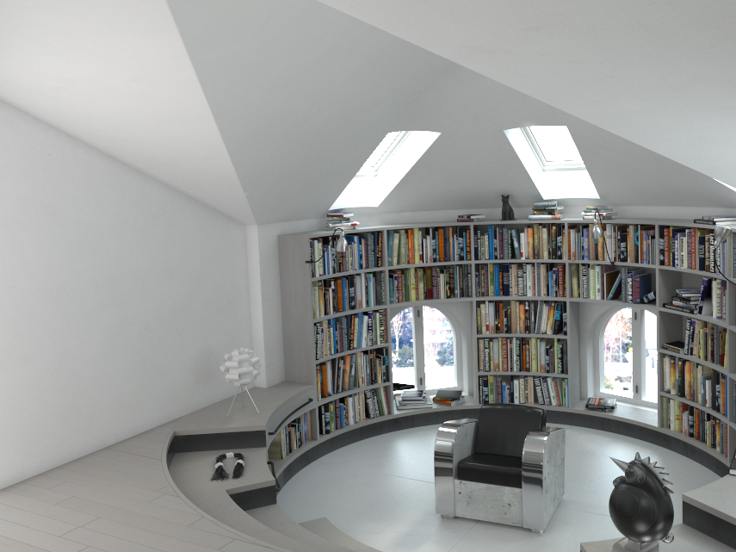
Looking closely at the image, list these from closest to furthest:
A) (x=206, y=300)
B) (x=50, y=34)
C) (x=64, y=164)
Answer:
(x=50, y=34), (x=64, y=164), (x=206, y=300)

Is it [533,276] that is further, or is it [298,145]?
[533,276]

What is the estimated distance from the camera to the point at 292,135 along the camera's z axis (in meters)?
5.37

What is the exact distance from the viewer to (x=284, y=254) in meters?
7.01

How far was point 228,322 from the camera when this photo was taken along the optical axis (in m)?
6.71

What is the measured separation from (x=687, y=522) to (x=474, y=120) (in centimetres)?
363

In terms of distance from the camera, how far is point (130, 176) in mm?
5726

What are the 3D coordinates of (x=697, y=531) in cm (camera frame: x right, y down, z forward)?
(184, 143, 428)

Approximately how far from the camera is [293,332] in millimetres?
7078

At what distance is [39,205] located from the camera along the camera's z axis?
5.10 metres

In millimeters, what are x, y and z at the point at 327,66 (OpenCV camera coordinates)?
(-251, -1298, 4684)

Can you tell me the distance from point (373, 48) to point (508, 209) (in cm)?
325

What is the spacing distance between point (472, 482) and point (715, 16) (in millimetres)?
3840

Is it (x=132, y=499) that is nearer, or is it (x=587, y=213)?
(x=132, y=499)

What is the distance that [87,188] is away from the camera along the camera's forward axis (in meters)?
5.41

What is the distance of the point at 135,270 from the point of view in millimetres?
5813

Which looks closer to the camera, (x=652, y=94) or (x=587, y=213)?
(x=652, y=94)

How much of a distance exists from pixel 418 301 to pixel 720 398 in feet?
9.45

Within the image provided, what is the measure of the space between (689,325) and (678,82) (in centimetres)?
382

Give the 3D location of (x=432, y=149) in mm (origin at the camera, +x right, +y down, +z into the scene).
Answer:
(588, -1153, 6887)

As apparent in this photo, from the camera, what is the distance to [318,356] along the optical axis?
7077mm

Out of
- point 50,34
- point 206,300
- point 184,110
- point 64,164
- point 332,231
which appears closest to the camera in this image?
point 50,34

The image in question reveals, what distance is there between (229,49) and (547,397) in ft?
17.0
